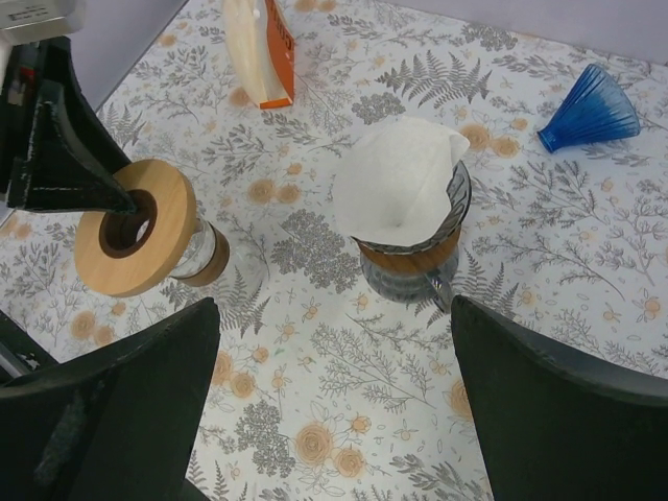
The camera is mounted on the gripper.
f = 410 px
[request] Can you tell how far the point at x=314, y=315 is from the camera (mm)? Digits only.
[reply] 484
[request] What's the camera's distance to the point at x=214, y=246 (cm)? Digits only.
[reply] 42.2
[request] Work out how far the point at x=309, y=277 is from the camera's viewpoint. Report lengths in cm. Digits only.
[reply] 50.2
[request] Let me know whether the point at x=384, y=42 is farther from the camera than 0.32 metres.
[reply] yes
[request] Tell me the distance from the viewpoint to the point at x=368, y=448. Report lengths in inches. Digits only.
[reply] 16.5
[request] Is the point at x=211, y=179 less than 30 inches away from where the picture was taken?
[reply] yes
